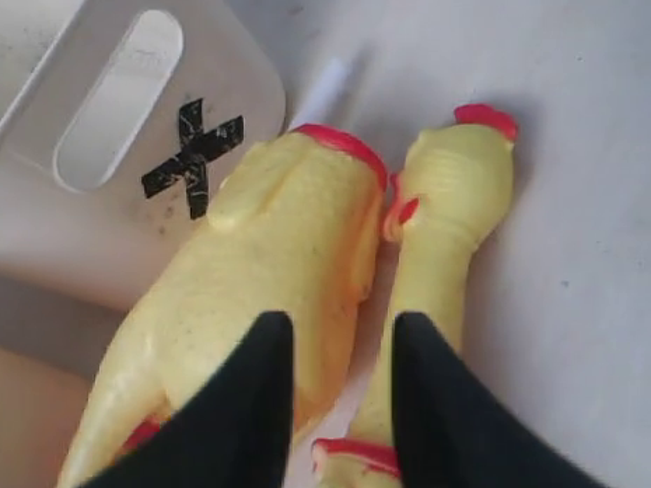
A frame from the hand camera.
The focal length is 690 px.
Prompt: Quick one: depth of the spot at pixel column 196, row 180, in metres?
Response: 0.318 m

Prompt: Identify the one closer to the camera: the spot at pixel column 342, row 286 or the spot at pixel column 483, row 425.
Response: the spot at pixel column 483, row 425

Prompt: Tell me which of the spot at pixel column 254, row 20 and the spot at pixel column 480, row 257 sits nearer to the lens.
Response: the spot at pixel column 480, row 257

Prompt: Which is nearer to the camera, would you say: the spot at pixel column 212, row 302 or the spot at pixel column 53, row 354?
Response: the spot at pixel column 212, row 302

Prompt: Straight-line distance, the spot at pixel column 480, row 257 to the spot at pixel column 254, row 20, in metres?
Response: 0.218 m

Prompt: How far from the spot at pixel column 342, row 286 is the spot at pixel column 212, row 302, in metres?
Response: 0.051 m

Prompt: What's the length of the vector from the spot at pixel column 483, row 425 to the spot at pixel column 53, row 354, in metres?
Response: 0.344 m

